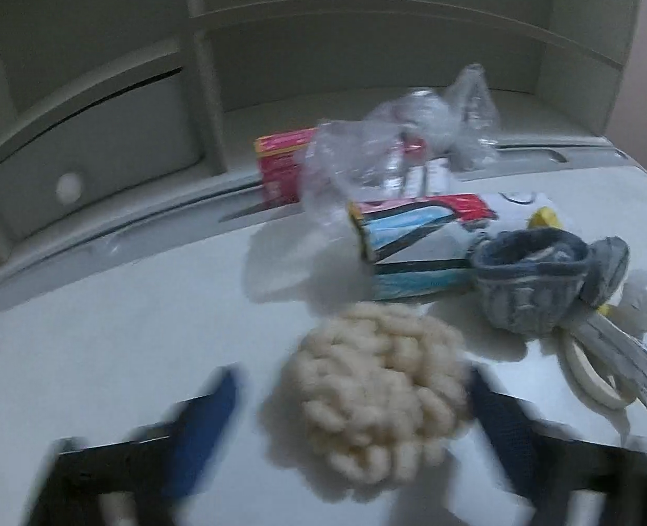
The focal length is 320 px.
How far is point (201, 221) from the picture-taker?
205 millimetres

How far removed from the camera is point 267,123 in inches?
11.72

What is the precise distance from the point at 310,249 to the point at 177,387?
10.2 centimetres

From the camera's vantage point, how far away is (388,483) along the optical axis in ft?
0.327

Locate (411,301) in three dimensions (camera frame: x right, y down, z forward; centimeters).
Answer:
(4.4, 1.9, 15.5)

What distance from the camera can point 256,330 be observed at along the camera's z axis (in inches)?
5.85

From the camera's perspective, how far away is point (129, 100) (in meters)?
0.181

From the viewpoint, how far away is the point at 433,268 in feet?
0.484

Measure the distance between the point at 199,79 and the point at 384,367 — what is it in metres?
0.216

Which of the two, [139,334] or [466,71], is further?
[466,71]

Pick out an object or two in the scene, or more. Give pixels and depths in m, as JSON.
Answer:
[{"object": "counter", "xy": [87, 341], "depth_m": 0.146}, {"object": "cream yarn wad", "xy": [374, 398], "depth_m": 0.094}]

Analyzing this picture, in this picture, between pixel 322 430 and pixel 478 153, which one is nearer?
pixel 322 430

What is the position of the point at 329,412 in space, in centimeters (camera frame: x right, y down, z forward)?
(0.1, 4.7, 9.4)

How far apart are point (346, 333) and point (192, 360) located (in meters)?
0.078

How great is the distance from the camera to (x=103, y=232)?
0.687 feet

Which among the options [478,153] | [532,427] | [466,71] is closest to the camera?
[532,427]

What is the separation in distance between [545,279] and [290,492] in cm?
13.4

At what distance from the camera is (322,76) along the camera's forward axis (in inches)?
13.12
